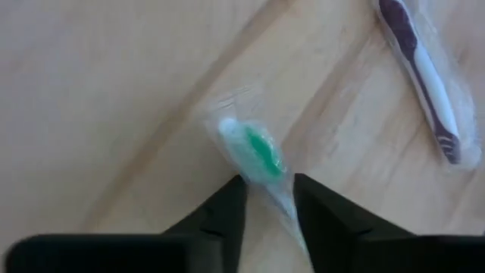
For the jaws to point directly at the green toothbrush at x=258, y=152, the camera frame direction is up.
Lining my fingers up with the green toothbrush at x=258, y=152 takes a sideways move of 0.2 inches left.
